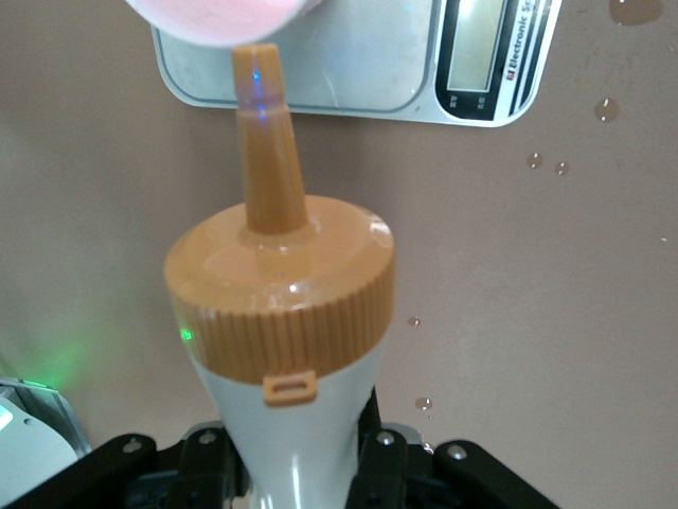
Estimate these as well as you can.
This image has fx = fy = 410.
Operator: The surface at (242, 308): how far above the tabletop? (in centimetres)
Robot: 21 centimeters.
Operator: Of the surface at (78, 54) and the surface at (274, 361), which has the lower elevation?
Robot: The surface at (78, 54).
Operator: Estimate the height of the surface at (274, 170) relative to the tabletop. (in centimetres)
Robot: 6 centimeters.
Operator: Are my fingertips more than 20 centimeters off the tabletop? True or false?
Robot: False.
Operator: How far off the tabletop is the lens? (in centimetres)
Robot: 26 centimeters.
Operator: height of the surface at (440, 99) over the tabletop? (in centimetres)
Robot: 2 centimeters.
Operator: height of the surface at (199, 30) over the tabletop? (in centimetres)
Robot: 12 centimeters.
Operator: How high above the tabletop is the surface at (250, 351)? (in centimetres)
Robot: 21 centimeters.
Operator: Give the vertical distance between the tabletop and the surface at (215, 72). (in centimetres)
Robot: 4 centimeters.
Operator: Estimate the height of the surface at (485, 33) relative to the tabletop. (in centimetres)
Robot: 2 centimeters.
